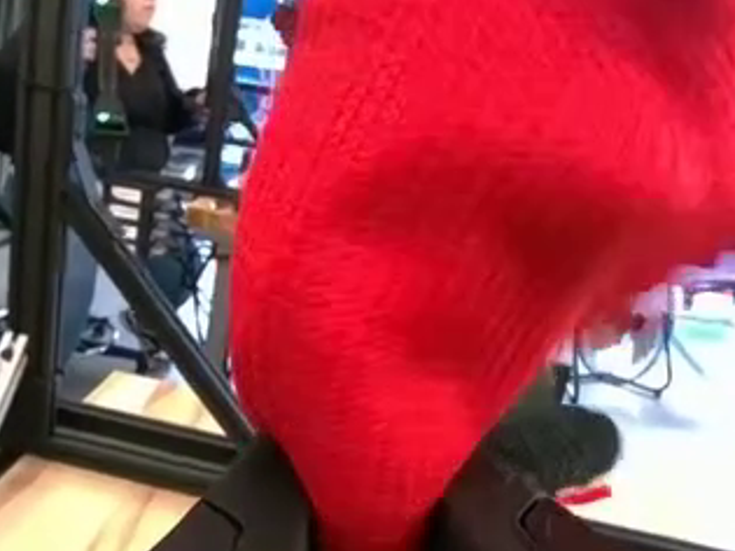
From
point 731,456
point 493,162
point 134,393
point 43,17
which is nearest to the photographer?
point 493,162

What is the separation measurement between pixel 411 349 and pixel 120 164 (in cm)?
185.8

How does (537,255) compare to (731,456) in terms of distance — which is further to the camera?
(731,456)

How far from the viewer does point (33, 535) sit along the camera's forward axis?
51.0 centimetres

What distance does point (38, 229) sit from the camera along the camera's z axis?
0.552 metres

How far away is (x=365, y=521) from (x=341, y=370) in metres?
0.016

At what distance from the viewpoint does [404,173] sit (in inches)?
2.90

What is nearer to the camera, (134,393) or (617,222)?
(617,222)

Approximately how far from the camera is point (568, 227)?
77 millimetres

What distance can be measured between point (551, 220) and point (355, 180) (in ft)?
0.065

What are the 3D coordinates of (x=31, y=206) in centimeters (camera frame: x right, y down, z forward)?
(-25.2, -5.2, 54.8)

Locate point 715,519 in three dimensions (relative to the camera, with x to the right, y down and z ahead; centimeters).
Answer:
(31.4, 22.2, 71.1)

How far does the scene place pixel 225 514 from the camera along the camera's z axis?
70mm

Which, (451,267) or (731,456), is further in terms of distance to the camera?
(731,456)

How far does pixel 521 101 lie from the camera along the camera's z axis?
0.073m

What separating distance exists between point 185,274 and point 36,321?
1.266 metres

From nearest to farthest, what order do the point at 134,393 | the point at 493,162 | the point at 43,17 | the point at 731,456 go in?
the point at 493,162 < the point at 43,17 < the point at 134,393 < the point at 731,456

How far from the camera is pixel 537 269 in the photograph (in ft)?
0.259

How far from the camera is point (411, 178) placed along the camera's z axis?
2.91 inches

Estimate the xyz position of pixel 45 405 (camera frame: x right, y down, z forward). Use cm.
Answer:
(-26.4, 10.6, 59.3)

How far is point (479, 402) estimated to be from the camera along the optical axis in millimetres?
82
